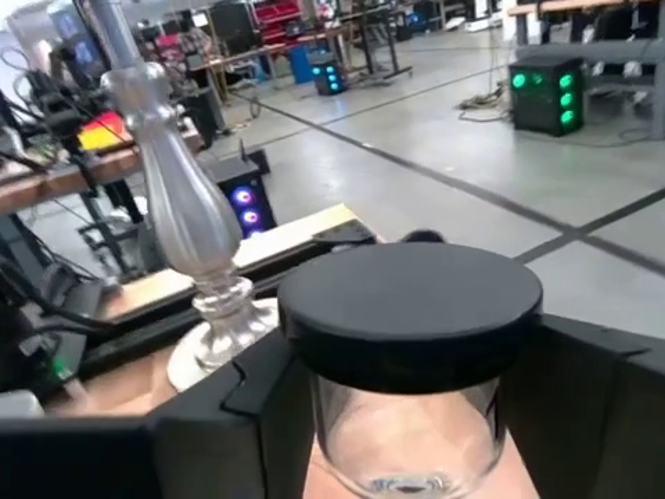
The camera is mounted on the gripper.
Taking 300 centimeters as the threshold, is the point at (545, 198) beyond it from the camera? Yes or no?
no
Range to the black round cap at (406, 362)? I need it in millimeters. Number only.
69
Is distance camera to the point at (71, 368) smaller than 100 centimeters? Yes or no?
yes
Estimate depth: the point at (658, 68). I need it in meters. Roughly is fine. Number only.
2.42
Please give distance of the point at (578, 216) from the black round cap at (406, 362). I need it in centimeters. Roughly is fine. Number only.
229
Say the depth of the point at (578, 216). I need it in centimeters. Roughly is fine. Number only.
204
